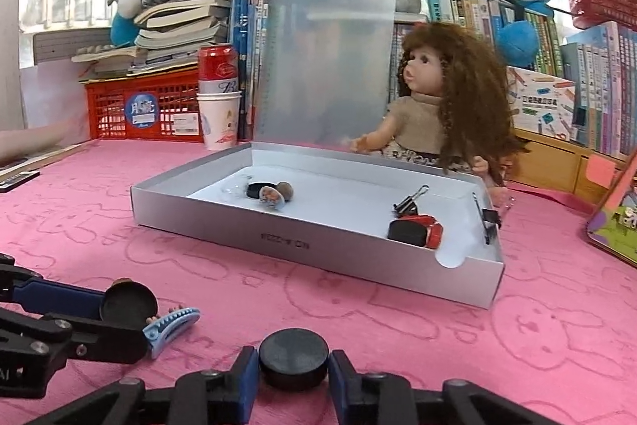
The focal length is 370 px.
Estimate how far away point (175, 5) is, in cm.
55.1
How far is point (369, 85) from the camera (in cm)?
54.2
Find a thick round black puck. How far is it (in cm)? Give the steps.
Position in the image: (293, 359)
Edge pixels: (293, 328), (293, 392)
Size in pixels = 392 − 328 = 64 px
Physical size ≈ 2.9 cm
Depth = focal length × physical size ÷ size in pixels = 370 × 2.9 ÷ 64 = 16.8 cm
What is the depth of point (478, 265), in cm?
21.4
